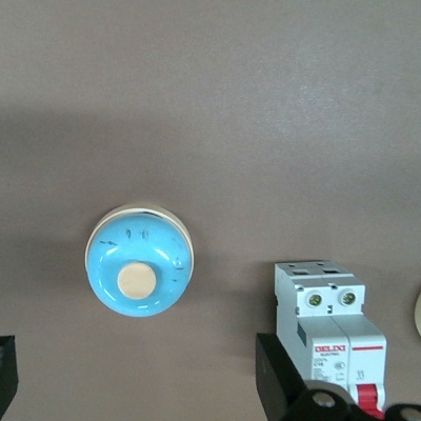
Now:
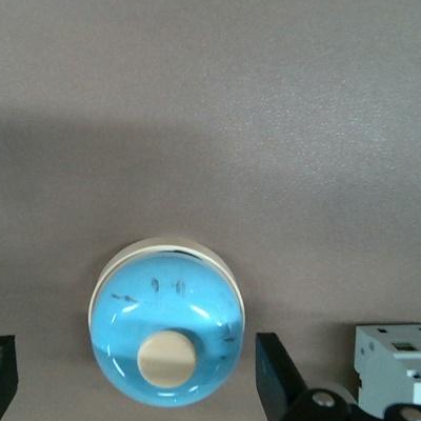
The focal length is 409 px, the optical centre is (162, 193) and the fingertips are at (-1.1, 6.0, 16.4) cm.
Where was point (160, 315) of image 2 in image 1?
[132, 253]
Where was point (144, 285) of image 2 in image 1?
[121, 234]
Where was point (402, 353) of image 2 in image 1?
[296, 276]
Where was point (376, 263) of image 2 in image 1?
[287, 219]
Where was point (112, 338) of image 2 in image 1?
[100, 268]
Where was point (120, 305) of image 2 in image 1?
[106, 248]
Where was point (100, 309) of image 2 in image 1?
[92, 251]
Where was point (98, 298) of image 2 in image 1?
[91, 244]
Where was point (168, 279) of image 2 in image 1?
[137, 229]
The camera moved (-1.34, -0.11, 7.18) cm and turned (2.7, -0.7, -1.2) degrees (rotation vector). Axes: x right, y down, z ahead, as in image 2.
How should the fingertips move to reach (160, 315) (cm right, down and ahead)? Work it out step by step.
In image 1: (132, 253)
Lens distortion: small
With the camera's turn undone = (132, 253) rotated by (-2.7, 0.7, 1.2) degrees = (135, 272)
Disparity in y = 272 - 315 = -43 px
Pixels from centre = 272 - 193 = 79 px
Depth = (focal length * move down - pixels from centre * move ahead) / disparity = (409 * (-0.11) - 79 * 7.18) / (-43) = (-44.99 - 567.22) / (-43) = -612.21 / (-43) = 14.2 cm
Right of the camera = (x - centre x) * depth / focal length = (160 - 162) * 14.2 / 409 = -0.1 cm
Down from the camera = (y - centre y) * depth / focal length = (315 - 193) * 14.2 / 409 = 4.2 cm
Offset = (right, down, depth) - fingertips = (-0.1, 4.2, 14.2) - (-1.1, 6.0, 16.4) = (1.0, -1.8, -2.2) cm
Between the fingers? no
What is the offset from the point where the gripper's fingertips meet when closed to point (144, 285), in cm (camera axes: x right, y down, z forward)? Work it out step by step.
In image 1: (121, 234)
Lens distortion: small
With the camera's turn undone = (121, 234) rotated by (-2.7, 0.7, 1.2) degrees = (125, 253)
Disparity in y = 253 - 285 = -32 px
Pixels from centre = 253 - 193 = 60 px
Depth = (focal length * move down - pixels from centre * move ahead) / disparity = (409 * (-0.11) - 60 * 7.18) / (-32) = (-44.99 - 430.8) / (-32) = -475.79 / (-32) = 14.9 cm
Right of the camera = (x - centre x) * depth / focal length = (144 - 162) * 14.9 / 409 = -0.7 cm
Down from the camera = (y - centre y) * depth / focal length = (285 - 193) * 14.9 / 409 = 3.4 cm
Offset = (right, down, depth) - fingertips = (-0.7, 3.4, 14.9) - (-1.1, 6.0, 16.4) = (0.4, -2.6, -1.5) cm
Between the fingers? no
